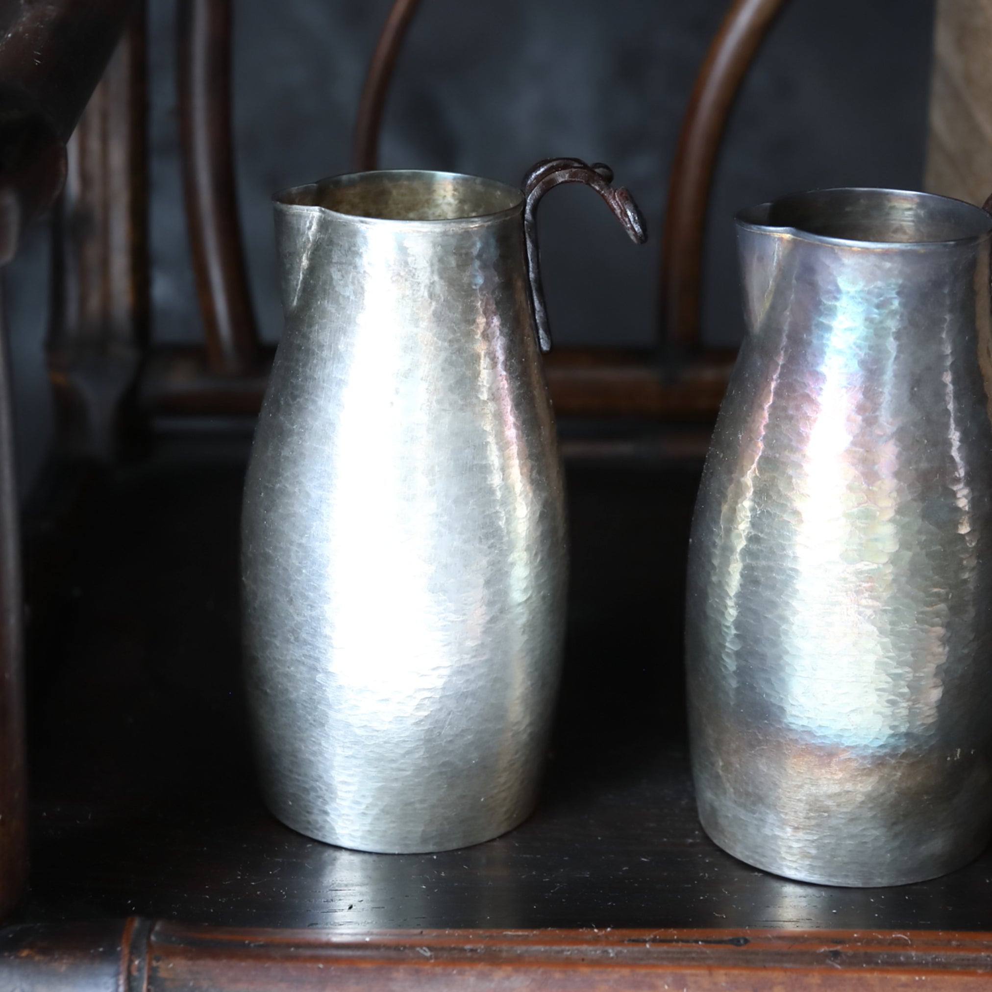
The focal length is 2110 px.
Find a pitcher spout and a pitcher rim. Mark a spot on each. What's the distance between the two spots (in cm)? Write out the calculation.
Pitcher spout: at (760, 260), depth ≈ 57.8 cm
Pitcher rim: at (401, 220), depth ≈ 56.9 cm
Gap across the image ≈ 9.9 cm
Depth gap = 57.8 - 56.9 = 0.9 cm
Distance = sqrt(gap across the image^2 + depth gap^2) = sqrt(9.9^2 + 0.9^2) = 9.9 cm
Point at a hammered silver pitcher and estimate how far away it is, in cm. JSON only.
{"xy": [406, 511], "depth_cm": 58.7}
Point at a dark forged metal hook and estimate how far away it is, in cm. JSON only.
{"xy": [538, 190], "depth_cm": 60.2}
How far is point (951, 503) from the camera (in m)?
0.577
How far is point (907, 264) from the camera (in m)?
0.557
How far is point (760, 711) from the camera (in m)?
0.602
